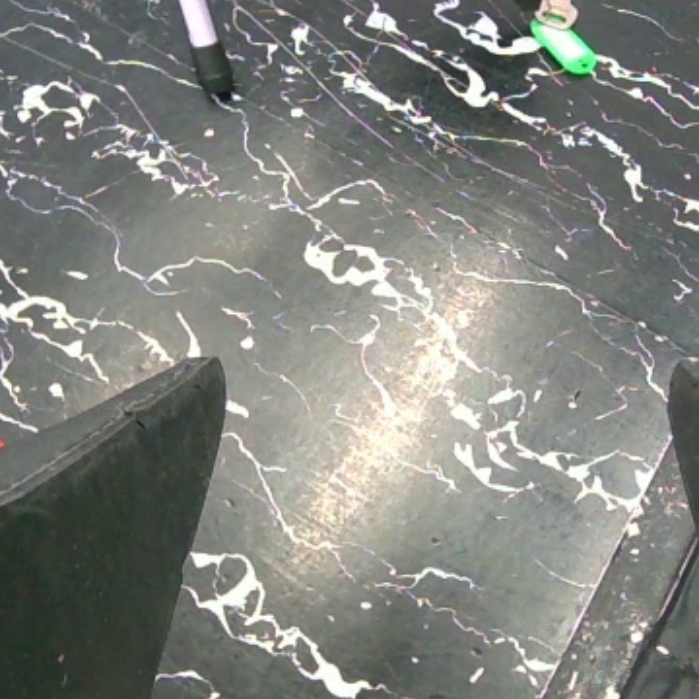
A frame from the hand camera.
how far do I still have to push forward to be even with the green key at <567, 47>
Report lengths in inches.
Around 12.2 inches.

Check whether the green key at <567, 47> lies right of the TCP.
Yes.

